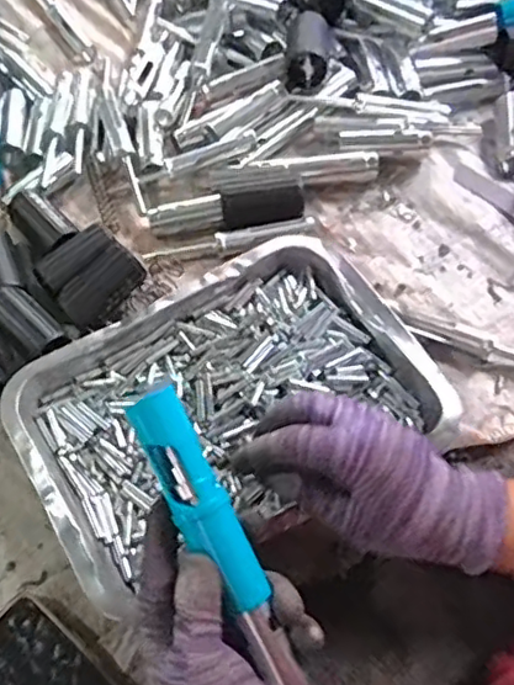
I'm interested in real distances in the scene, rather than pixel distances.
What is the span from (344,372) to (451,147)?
0.237 metres

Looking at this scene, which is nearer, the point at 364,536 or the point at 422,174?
the point at 364,536

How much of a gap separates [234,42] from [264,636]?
497mm

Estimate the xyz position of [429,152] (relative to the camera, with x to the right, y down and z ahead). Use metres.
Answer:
(0.136, -0.152, 0.584)

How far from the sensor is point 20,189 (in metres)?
0.540

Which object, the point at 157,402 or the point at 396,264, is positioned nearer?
the point at 157,402

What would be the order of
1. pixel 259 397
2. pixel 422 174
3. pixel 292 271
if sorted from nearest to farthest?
pixel 259 397 < pixel 292 271 < pixel 422 174

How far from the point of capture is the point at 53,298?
48.8 centimetres

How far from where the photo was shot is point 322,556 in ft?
1.356

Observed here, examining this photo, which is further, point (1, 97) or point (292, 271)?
point (1, 97)

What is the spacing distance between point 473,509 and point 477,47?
1.368 feet

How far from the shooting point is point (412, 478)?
36.8cm

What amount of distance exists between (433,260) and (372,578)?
0.241 m

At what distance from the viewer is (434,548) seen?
1.235 ft

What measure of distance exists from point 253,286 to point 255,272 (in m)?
0.011

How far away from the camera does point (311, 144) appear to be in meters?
0.586

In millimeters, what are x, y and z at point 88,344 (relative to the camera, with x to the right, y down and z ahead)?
(-114, 2, 456)

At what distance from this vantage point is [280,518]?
0.414m

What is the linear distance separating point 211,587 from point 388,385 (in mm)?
193

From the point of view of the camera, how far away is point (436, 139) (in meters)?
0.591

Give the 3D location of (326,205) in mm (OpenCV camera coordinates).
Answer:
(52, -107, 561)

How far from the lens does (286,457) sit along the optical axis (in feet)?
1.217

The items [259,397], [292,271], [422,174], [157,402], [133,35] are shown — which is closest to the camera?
[157,402]
